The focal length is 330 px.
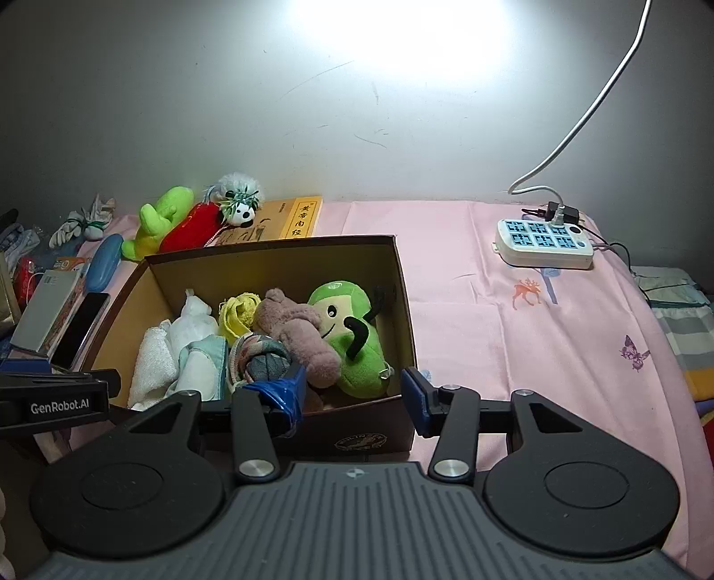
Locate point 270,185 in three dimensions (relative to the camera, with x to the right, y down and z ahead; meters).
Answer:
(-0.177, -0.217, 0.653)

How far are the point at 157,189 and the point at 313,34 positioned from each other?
49.6 centimetres

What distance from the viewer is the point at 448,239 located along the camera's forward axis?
54.6 cm

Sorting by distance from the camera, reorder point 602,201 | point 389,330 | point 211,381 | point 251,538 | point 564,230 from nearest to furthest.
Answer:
point 251,538, point 211,381, point 389,330, point 564,230, point 602,201

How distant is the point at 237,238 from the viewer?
0.578 metres

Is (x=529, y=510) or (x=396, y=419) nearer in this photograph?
(x=529, y=510)

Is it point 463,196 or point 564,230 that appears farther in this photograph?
point 463,196

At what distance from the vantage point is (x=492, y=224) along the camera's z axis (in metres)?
0.572

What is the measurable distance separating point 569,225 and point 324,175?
1.576ft

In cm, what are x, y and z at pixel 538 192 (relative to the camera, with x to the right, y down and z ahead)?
(38.4, -20.8, 60.6)

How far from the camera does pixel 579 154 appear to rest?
0.535m

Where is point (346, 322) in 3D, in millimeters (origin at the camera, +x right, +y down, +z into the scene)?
(-9, 30, 309)

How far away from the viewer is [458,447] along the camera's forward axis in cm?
6.4

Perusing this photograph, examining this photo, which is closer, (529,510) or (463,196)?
(529,510)

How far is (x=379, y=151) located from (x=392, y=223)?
5.74 inches

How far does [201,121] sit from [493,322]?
0.640 m

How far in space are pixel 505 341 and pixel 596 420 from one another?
152mm

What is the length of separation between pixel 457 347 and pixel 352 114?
0.441 metres

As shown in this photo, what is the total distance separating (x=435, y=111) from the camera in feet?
1.741

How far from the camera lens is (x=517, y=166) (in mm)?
579

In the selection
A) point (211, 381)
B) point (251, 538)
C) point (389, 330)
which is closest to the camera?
point (251, 538)

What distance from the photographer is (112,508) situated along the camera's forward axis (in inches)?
1.41

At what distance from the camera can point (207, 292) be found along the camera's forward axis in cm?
41.4
